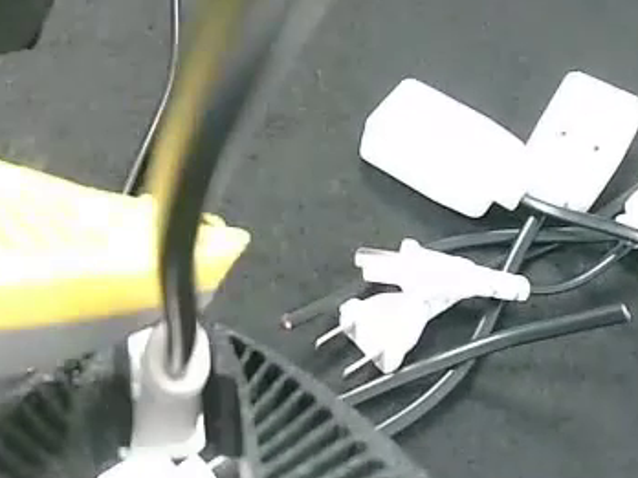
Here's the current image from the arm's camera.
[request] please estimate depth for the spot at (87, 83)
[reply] 28.8 cm
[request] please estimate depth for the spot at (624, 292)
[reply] 28.0 cm
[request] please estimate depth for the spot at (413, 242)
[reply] 26.2 cm
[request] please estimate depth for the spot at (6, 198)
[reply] 7.2 cm
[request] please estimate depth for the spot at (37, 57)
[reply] 29.0 cm
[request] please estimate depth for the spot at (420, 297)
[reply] 25.2 cm
